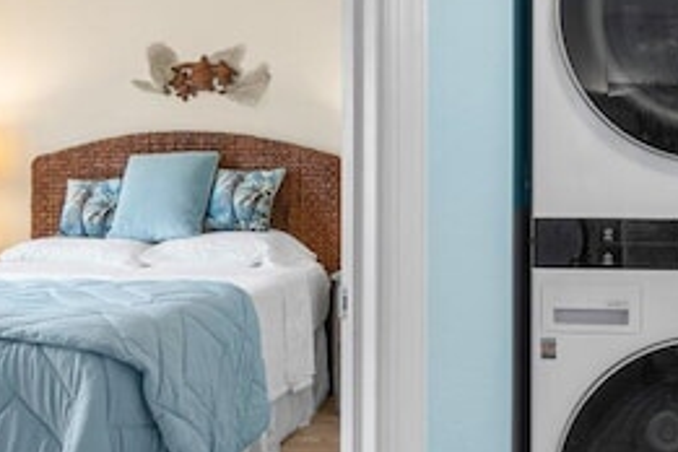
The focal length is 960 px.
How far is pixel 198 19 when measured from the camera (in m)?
5.49

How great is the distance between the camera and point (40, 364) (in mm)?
2892

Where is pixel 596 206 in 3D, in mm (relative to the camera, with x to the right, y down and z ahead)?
(504, -37, 1833)

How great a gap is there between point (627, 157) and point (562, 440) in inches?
22.6

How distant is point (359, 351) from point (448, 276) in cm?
21

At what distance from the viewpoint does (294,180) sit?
526 cm

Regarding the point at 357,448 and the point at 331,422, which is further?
the point at 331,422

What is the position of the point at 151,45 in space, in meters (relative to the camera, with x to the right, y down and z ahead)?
(-1.00, -1.00, 5.57)

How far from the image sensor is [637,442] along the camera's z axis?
184cm

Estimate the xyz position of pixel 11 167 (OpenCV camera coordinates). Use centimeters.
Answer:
(-180, -34, 589)

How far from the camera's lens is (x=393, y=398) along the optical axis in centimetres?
173

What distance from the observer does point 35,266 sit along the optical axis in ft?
16.5

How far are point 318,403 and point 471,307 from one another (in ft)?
10.6

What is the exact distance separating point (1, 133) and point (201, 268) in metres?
1.87

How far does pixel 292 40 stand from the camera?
5351mm

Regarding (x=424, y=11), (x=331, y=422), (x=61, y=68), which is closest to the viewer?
(x=424, y=11)

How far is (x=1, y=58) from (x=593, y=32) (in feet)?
15.6

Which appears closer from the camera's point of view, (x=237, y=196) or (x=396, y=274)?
(x=396, y=274)

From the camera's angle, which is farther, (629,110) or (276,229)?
(276,229)

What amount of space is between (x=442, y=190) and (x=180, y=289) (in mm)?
2178

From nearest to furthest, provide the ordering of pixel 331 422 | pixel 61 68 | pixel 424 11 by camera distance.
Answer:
pixel 424 11 < pixel 331 422 < pixel 61 68

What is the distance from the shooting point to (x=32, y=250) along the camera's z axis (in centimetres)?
522

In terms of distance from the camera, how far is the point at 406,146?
1.71 meters
